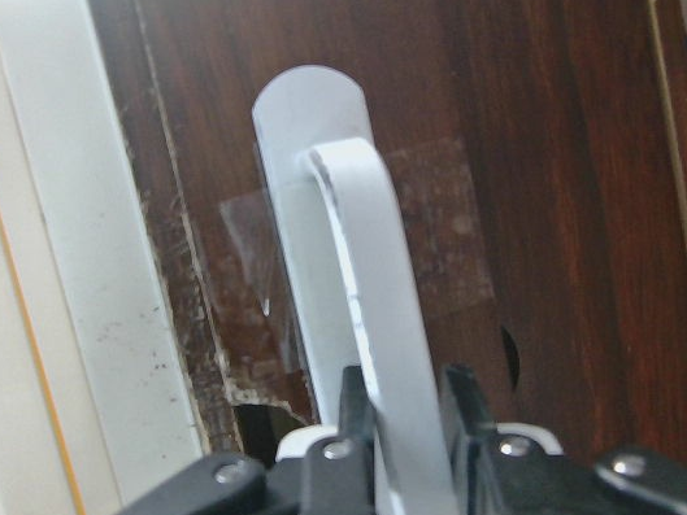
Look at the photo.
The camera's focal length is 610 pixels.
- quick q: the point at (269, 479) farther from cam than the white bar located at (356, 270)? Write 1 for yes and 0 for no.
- 0
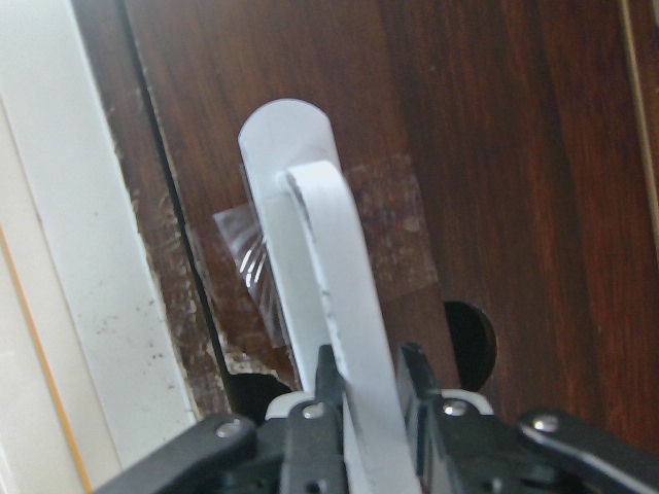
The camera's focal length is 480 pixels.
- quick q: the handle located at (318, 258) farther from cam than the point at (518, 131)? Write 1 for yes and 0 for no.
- 0
